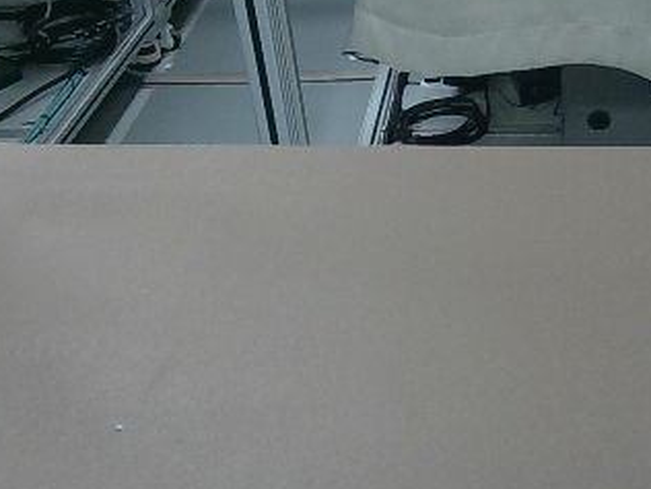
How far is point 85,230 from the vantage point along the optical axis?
1.345 ft

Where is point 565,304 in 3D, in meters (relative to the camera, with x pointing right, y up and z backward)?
(0.086, -0.022, -0.340)

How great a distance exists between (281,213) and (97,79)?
1.812m

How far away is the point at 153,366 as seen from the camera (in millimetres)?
343

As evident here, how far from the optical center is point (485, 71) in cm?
101.7

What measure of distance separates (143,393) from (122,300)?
5.2 centimetres

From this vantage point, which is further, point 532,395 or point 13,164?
point 13,164

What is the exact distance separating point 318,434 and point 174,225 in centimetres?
13.3

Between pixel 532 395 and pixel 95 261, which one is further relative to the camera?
pixel 95 261

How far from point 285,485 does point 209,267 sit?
0.113 m

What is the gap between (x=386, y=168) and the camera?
42.1 cm

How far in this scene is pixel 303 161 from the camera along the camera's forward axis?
43.1 centimetres

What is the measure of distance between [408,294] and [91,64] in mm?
1970

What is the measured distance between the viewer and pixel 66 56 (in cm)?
221.0

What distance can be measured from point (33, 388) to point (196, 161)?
139 millimetres

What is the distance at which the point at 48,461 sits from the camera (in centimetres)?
31.5

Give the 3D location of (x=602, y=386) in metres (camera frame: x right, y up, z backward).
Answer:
(0.090, -0.046, -0.308)

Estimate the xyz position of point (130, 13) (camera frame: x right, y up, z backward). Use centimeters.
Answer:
(-48.1, 57.2, -237.8)

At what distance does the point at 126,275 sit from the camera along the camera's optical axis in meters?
0.384

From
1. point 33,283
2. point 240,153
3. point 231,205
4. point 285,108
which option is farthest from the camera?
point 285,108

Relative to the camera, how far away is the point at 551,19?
99.0 centimetres

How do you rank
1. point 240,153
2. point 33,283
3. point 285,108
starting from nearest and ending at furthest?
point 33,283, point 240,153, point 285,108

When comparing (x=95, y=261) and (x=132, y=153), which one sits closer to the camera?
(x=95, y=261)
